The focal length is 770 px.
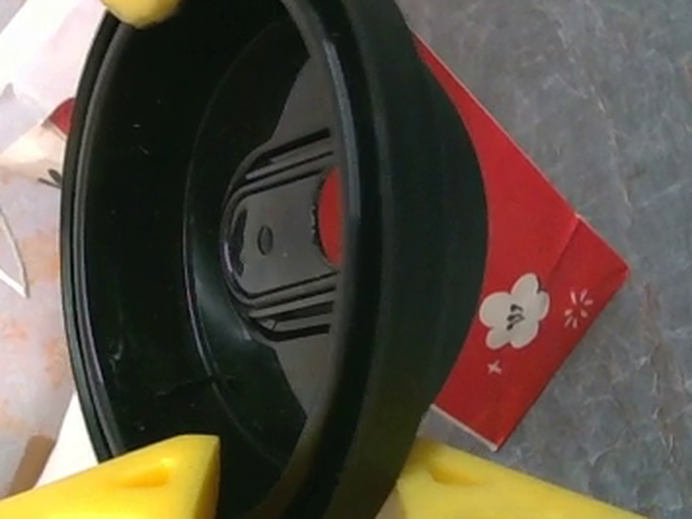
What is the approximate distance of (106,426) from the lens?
0.12 meters

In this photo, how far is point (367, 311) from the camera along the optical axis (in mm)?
71

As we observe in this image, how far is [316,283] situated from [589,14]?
17.13 inches

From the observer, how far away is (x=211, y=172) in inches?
5.18

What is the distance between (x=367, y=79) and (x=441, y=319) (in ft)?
0.08

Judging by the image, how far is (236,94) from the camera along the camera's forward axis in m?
0.12

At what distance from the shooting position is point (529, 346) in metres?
0.36

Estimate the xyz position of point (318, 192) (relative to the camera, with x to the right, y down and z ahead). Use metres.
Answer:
(-0.004, -0.010, 0.111)

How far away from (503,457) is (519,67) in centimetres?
25.9

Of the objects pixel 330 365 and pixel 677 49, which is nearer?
pixel 330 365

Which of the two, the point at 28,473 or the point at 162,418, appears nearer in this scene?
the point at 162,418

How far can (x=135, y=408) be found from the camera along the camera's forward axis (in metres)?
0.12

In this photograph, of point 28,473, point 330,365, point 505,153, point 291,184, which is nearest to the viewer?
point 330,365

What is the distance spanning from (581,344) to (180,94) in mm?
297

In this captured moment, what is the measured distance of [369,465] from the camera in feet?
0.25

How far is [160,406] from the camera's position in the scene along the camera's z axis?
0.13 m

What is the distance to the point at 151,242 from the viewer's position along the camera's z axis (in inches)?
5.30

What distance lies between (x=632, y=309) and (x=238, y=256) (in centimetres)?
28.5

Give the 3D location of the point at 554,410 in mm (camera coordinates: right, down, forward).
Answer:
(97, 70, 373)

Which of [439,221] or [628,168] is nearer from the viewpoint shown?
[439,221]

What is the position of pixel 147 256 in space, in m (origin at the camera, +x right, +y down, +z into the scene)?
(-0.035, -0.001, 0.134)

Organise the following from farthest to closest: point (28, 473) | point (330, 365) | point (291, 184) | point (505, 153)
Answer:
point (28, 473)
point (505, 153)
point (291, 184)
point (330, 365)

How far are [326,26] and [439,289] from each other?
29 millimetres
